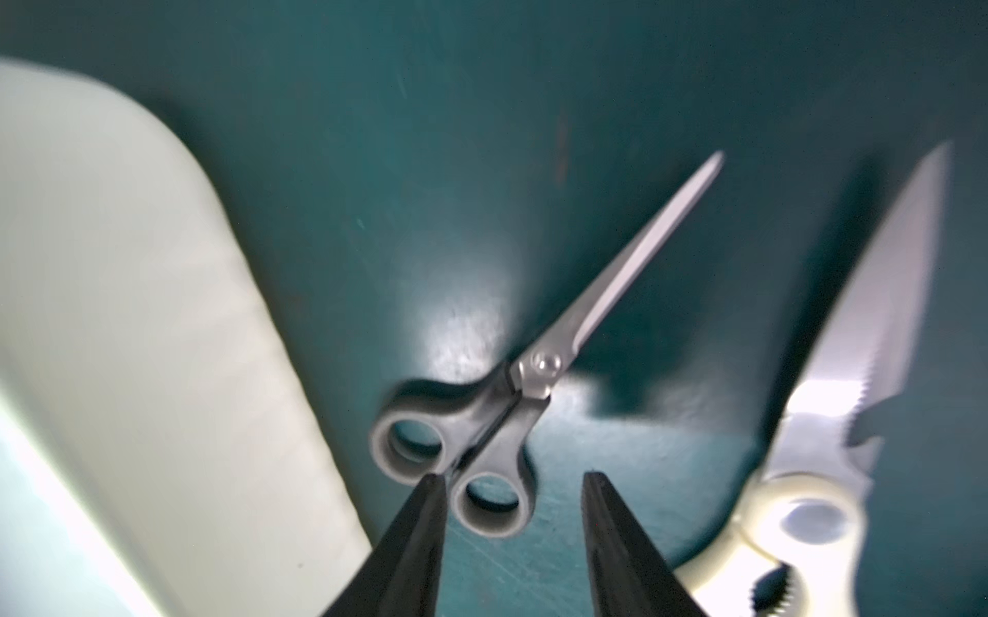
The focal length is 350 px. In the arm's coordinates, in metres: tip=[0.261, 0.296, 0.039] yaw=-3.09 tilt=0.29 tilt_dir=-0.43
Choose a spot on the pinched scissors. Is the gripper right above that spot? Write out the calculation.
Pinched scissors: at (481, 422)
Where the gripper would land: (529, 441)
Error right in the picture ≈ -0.017 m
Error up in the picture ≈ 0.004 m
Picture right, in the arm's axes = (cos(yaw), sin(yaw)) = (cos(-3.09), sin(-3.09)) = (-0.999, -0.052)
Picture up, in the arm's axes = (-sin(yaw), cos(yaw)) = (0.052, -0.999)
Move = error right * picture right + error up * picture up = -0.017 * (-0.999, -0.052) + 0.004 * (0.052, -0.999) = (0.017, -0.003) m
Goal = tip + move = (0.261, 0.296) + (0.017, -0.003) = (0.278, 0.293) m
Distance to move = sqrt(0.017^2 + (-0.003)^2) = 0.017 m
Lined up (within 0.02 m)? 0.017 < 0.02, so yes
